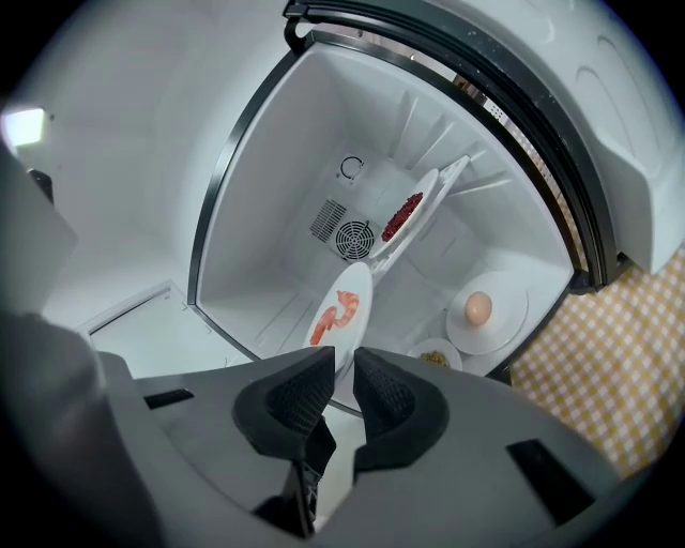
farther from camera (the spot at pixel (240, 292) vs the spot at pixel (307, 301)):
the spot at pixel (307, 301)
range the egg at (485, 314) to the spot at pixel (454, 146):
0.244m
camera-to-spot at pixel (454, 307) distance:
0.280m
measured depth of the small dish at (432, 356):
0.258m
